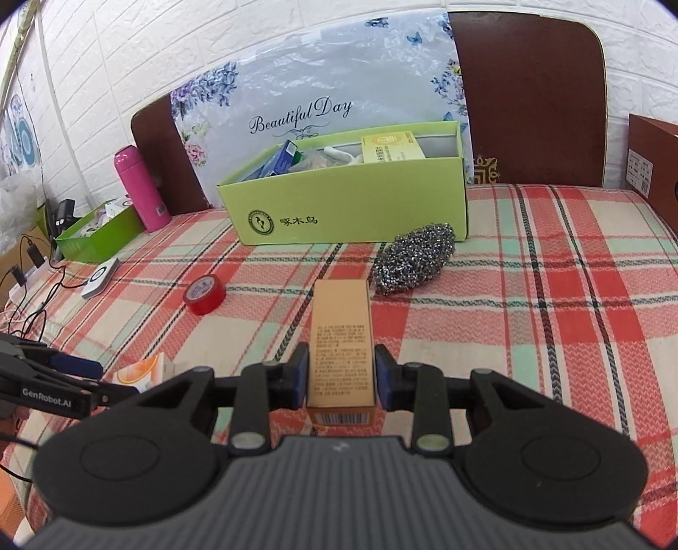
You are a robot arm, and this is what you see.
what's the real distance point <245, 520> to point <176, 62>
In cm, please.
I'd say 64.5 cm.
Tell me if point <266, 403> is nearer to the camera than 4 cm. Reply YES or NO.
NO
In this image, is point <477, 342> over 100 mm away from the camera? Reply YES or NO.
YES
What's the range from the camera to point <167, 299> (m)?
Maybe 0.347 m.
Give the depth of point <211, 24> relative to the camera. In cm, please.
36.8 cm.
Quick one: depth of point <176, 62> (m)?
Its depth is about 0.425 m.
